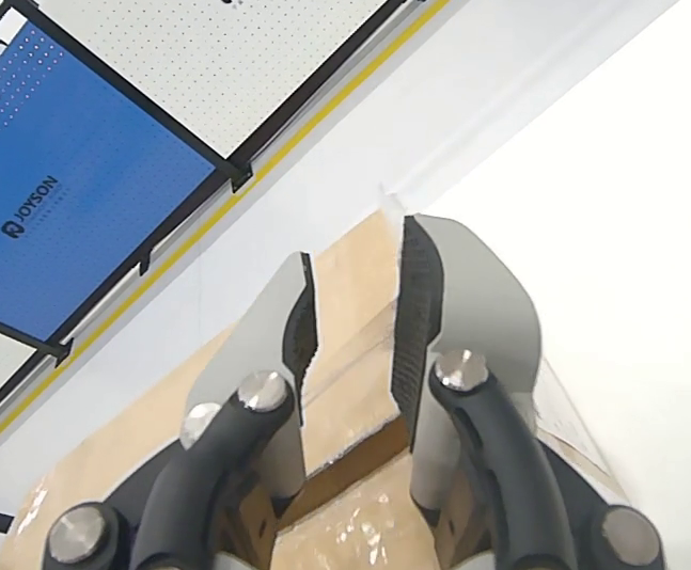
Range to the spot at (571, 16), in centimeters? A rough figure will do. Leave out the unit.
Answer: 147
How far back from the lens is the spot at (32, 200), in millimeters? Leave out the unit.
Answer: 2341
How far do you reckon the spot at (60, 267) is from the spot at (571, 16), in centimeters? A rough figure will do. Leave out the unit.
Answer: 251
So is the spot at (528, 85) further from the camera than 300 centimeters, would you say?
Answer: No.
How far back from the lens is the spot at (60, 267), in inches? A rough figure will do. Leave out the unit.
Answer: 103
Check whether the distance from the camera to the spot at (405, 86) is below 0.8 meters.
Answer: No.
